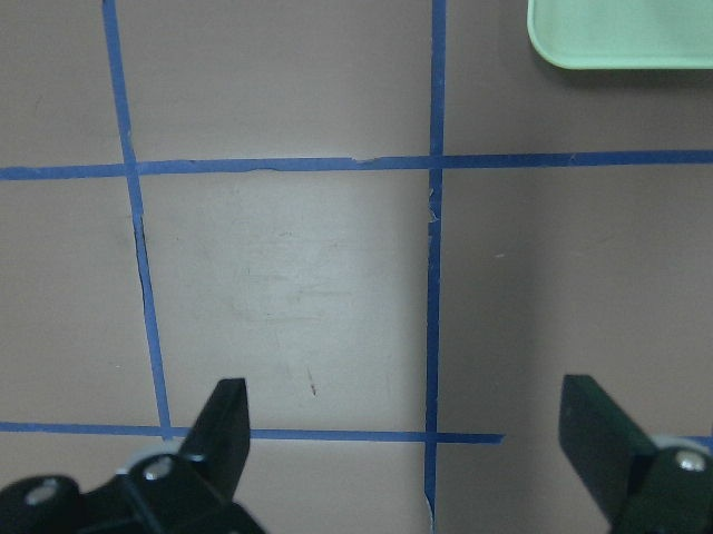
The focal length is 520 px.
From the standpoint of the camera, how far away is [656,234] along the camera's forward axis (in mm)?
396

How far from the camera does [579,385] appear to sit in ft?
0.441

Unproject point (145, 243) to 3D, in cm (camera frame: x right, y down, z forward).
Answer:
(-18.0, -1.8, 42.5)

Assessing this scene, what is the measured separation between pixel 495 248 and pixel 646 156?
12.7cm

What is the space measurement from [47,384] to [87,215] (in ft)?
0.543

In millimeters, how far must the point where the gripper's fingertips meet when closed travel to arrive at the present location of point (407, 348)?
276

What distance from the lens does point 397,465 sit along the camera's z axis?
46.3cm

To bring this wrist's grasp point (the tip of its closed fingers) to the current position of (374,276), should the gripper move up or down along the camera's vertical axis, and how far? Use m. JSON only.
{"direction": "up", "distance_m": 0.030}

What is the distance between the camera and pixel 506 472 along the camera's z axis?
0.458m

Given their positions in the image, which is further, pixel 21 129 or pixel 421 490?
pixel 421 490

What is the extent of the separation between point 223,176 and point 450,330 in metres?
0.219

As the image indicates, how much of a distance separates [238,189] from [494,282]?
0.214 m

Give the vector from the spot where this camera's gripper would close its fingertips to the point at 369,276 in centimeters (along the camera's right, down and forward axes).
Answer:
(-0.9, -3.0, 26.0)

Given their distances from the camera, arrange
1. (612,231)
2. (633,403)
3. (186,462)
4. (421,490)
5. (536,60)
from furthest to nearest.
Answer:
(421,490), (633,403), (612,231), (536,60), (186,462)

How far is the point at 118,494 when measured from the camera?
0.095m

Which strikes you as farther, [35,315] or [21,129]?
[35,315]

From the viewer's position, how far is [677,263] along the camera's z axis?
1.313ft

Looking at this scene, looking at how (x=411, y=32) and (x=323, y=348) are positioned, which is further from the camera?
(x=323, y=348)

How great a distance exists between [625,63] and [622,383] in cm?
24.9

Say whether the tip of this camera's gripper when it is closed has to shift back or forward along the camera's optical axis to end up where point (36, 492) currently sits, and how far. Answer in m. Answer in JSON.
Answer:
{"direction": "back", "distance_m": 0.068}

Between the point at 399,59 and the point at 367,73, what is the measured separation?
0.083 ft

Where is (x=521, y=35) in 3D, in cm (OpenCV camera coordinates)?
(11.0, -16.2, 36.6)

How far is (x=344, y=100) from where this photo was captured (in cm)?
38.6

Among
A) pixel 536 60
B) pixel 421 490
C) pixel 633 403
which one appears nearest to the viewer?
pixel 536 60

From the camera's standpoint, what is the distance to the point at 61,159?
41.1cm

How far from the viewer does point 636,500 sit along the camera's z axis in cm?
8.3

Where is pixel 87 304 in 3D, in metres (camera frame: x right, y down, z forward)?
(-0.237, 0.033, 0.442)
